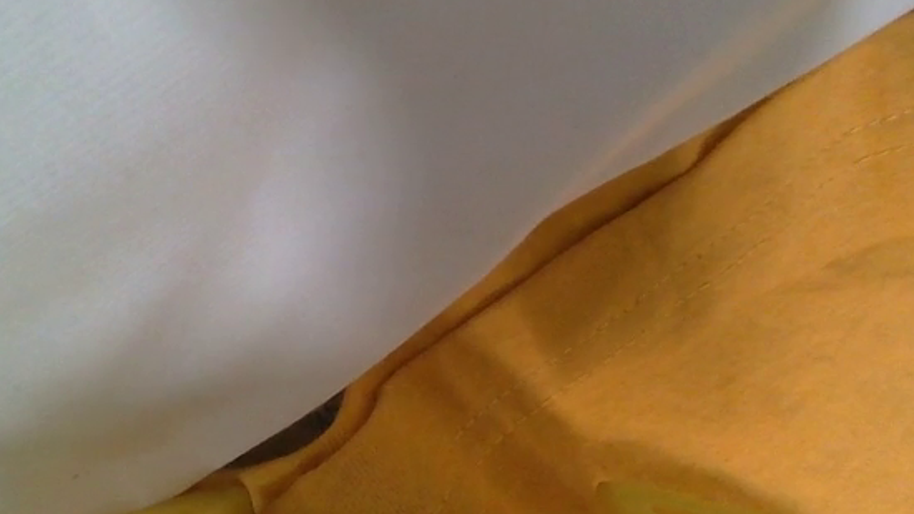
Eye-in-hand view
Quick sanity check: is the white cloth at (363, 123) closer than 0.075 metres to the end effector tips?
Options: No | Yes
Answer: Yes
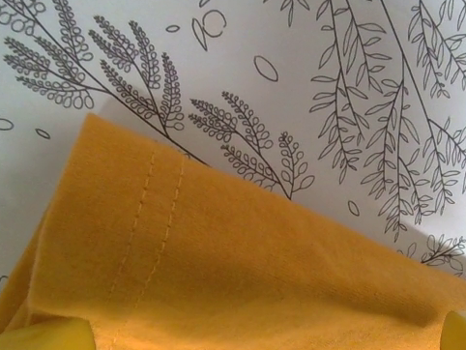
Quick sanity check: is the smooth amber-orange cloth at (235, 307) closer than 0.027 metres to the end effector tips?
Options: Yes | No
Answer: Yes
